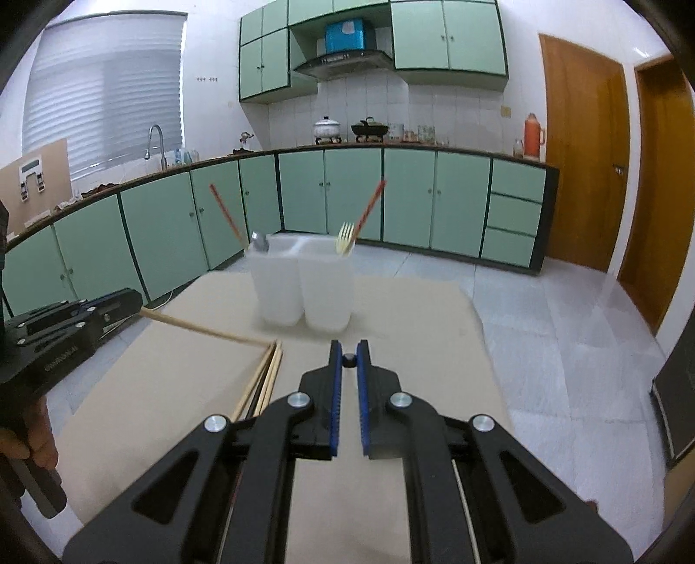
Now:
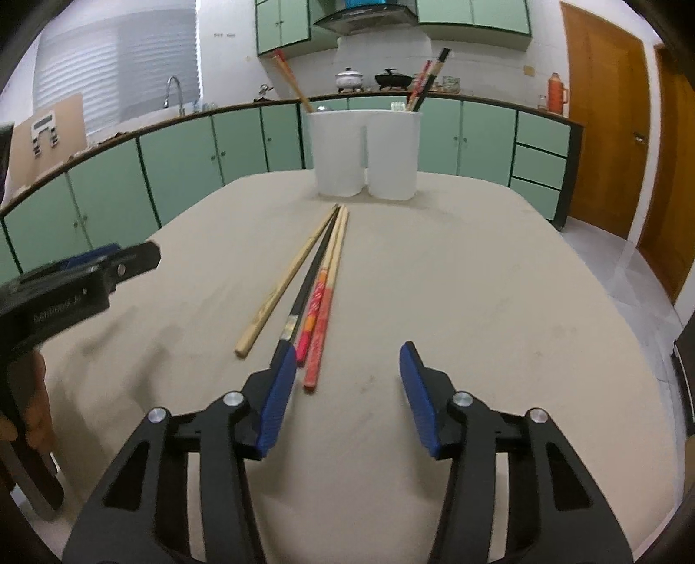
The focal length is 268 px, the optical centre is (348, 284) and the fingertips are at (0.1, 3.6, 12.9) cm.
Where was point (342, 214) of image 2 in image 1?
[276, 357]
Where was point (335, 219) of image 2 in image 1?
[272, 359]
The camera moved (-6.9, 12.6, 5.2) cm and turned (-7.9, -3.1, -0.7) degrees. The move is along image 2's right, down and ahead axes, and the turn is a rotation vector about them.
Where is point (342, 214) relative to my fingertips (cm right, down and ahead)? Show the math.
Same point in image 1: (276, 357)
Lens distortion: small
Without the rotation = (276, 357) rotated by (7.9, 3.1, 0.7) degrees = (292, 317)
Disparity in y = 317 - 214 = 103 px
Pixels from centre = 317 - 284 = 33 px
Depth = (focal length * move down - pixels from centre * move ahead) / disparity = (268 * 12.6 - 33 * 5.2) / 103 = (3376.8 - 171.6) / 103 = 3205.2 / 103 = 31.1 cm
Right of the camera ~ -0.7 cm
Down from the camera ~ -8.3 cm
Offset = (right, down, depth) - fingertips = (-0.7, -8.3, 31.1) - (0.1, 3.6, 12.9) = (-0.8, -11.9, 18.2) cm
Would the fingertips close on that exact spot? no
